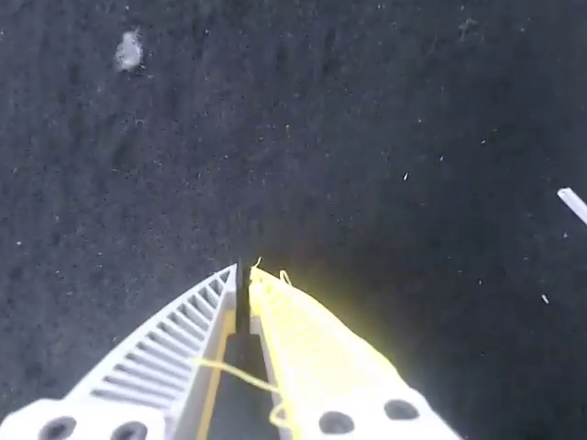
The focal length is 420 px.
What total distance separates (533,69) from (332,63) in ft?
0.223

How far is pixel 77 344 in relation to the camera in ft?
0.467

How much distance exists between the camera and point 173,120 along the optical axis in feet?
0.483

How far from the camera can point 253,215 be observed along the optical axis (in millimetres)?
143

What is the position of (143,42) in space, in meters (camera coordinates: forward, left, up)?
(0.150, 0.049, 0.061)

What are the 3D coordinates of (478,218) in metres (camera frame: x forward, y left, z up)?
(0.139, -0.066, -0.002)

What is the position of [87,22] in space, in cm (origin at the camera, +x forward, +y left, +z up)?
(15.2, 7.0, 7.0)

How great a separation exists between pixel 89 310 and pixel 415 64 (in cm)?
14.0

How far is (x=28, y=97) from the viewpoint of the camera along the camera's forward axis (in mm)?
151

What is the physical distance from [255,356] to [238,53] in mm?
103

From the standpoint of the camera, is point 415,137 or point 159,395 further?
point 415,137

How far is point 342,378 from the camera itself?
0.275 feet

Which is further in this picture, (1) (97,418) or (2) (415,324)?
(2) (415,324)

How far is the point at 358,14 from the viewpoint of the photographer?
14.7 centimetres

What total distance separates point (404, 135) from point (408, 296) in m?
0.054

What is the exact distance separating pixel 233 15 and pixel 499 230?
11.8 centimetres

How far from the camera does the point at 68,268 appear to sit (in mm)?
145

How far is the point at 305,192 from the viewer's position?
143 millimetres

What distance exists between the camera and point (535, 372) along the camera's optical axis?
0.441 ft

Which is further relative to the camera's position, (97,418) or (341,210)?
(341,210)

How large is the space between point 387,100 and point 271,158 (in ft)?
0.146
